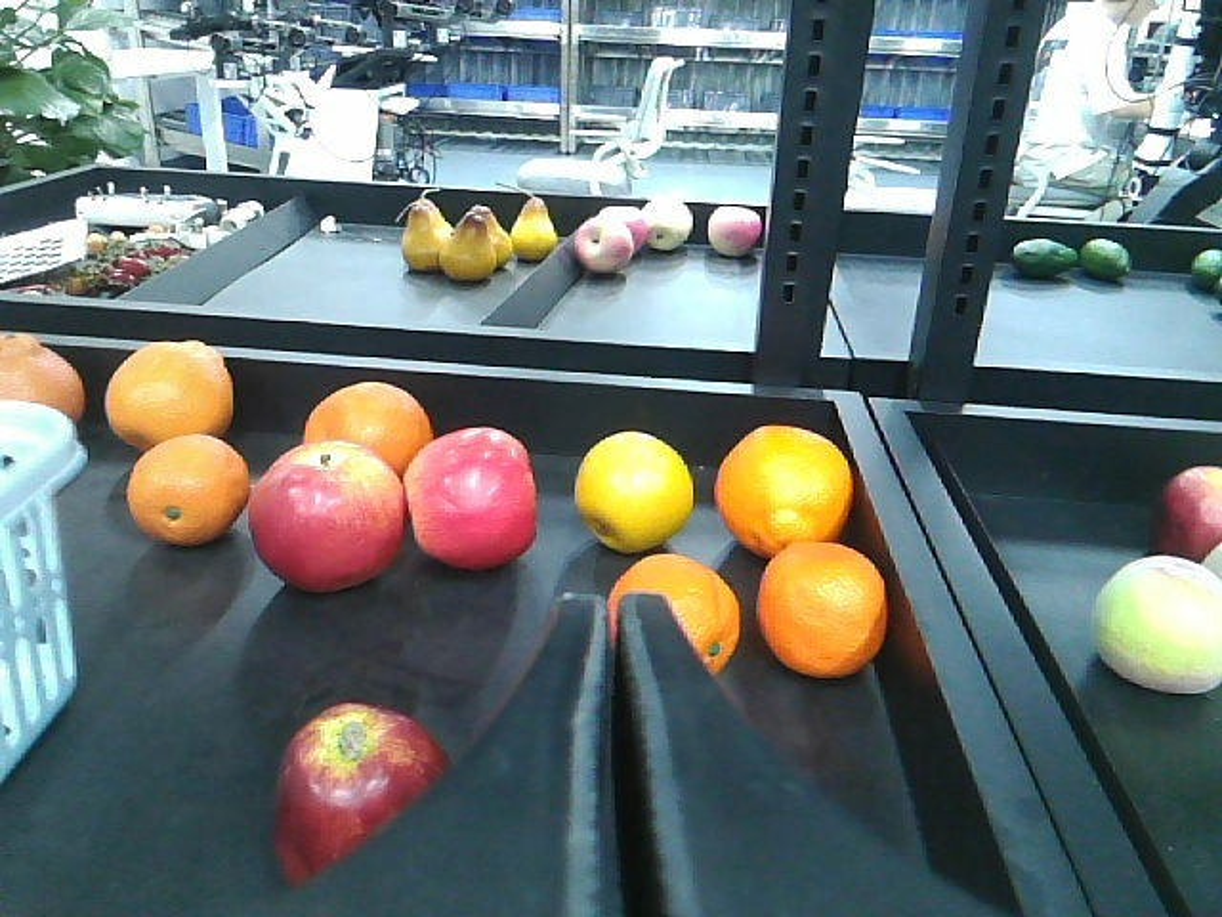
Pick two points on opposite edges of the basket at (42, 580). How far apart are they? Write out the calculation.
Actual span ≈ 15.7 cm
Opposite edges: (42, 405), (42, 730)
Span in pixels = 730 − 405 = 325 px
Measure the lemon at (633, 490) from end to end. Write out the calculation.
Actual span ≈ 8.1 cm
Opposite edges: (591, 448), (675, 532)
Span in pixels = √((675 − 591)² + (532 − 448)²) = 119 px
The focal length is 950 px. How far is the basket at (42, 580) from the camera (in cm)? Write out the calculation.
Distance = focal length × actual span ÷ span in pixels = 950 × 15.7 ÷ 325 = 45.9 cm
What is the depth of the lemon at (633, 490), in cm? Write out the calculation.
Distance = focal length × actual span ÷ span in pixels = 950 × 8.1 ÷ 119 = 64.7 cm
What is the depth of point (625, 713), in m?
0.099
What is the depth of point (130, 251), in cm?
125.0
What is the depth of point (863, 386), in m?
0.870
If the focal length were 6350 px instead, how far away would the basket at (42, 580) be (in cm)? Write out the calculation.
Distance = focal length × actual span ÷ span in pixels = 6350 × 15.7 ÷ 325 = 306.8 cm
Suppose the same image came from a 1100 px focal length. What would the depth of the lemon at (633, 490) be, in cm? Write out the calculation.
Distance = focal length × actual span ÷ span in pixels = 1100 × 8.1 ÷ 119 = 74.9 cm
